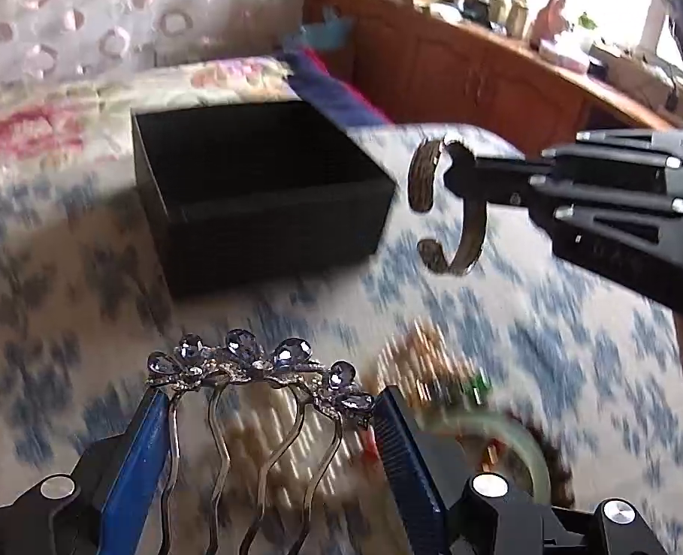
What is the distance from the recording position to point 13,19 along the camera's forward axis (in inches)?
50.99

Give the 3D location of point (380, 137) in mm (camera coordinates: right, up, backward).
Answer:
(39, 131, -421)

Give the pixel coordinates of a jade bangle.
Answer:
[514, 441]

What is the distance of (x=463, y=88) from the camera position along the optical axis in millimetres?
1491

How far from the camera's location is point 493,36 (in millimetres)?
1400

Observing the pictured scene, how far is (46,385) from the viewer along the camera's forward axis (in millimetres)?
176

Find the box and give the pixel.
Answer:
[261, 191]

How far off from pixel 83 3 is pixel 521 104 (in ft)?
5.666

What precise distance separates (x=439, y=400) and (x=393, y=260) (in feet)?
0.349

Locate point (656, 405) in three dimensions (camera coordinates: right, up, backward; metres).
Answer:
(0.210, -0.081, -0.243)

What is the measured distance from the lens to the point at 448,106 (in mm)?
1566

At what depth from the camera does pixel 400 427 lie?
10.0 cm

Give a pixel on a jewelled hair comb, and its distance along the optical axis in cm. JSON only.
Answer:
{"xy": [253, 364], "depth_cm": 12.1}

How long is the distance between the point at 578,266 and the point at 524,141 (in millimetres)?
1376

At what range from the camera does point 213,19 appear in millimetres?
1814

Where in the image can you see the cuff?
(441, 214)

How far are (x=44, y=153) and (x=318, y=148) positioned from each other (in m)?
0.815

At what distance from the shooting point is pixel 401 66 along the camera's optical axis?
1686 millimetres

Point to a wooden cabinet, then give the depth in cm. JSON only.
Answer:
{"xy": [486, 71], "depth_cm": 138.6}

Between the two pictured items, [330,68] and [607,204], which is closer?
[607,204]

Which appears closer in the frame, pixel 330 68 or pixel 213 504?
pixel 213 504

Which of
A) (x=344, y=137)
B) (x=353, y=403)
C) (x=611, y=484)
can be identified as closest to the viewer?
(x=353, y=403)
